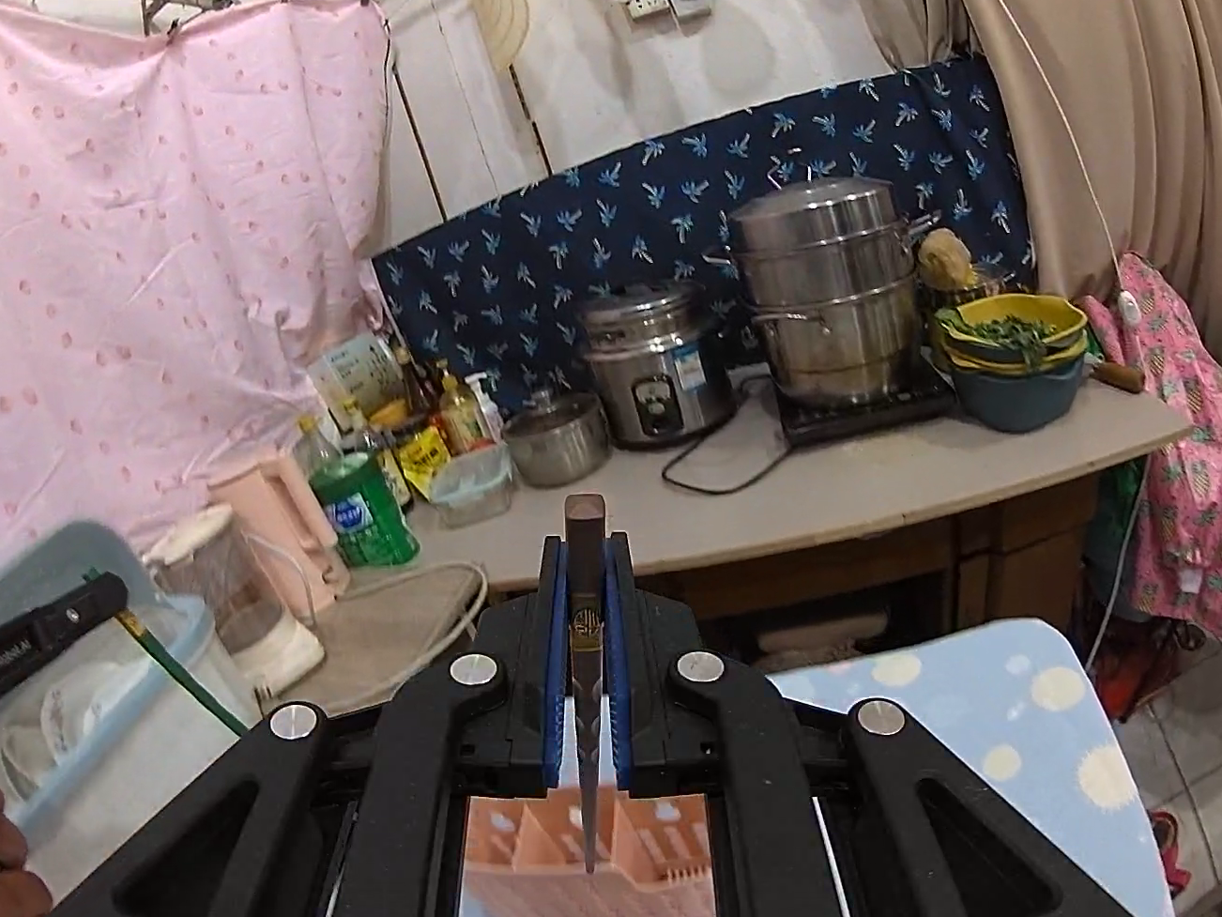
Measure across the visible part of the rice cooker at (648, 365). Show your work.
True size ~ 22.1 cm
Edges: (596, 383), (718, 342)
Size in pixels = sqrt((718 - 596)**2 + (383 - 342)**2) = 129 px
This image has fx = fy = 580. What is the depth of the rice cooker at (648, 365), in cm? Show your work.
Distance = focal length * true size / size in pixels = 580 * 22.1 / 129 = 99.4 cm
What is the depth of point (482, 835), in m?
0.33
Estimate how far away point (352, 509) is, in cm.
84.0
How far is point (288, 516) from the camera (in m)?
0.74
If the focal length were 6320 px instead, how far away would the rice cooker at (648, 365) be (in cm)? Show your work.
Distance = focal length * true size / size in pixels = 6320 * 22.1 / 129 = 1082.7 cm
